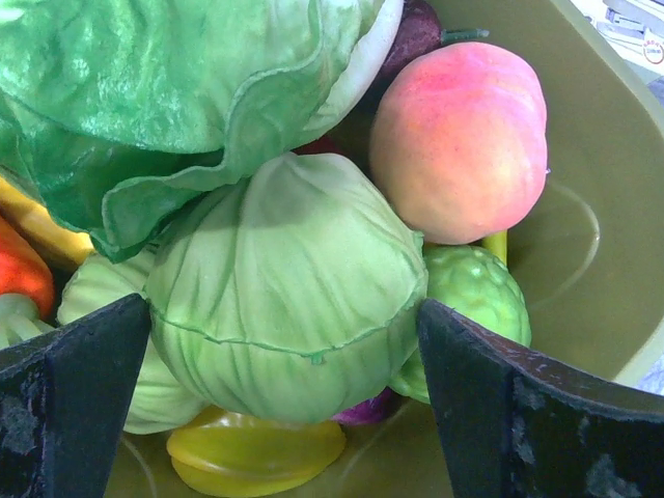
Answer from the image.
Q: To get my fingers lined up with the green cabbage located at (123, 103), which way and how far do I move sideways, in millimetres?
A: 31 millimetres to the left
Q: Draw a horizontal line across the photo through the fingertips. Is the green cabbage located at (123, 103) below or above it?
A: above
